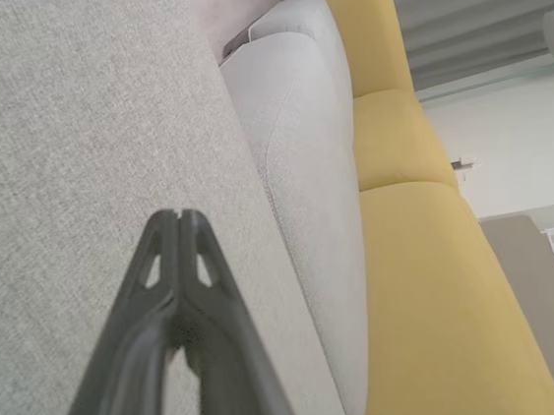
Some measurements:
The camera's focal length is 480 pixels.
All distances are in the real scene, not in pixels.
Going straight from pixel (400,265) to pixel (24,156) covers 129 centimeters.
The nearer to the camera, of pixel (400,265) and pixel (312,285), is pixel (312,285).
Pixel (24,156) lies at roughly 14 centimeters from the camera.
From the lens, pixel (431,84) is about 360 centimeters away.
Pixel (553,30) is at a depth of 297 centimeters.
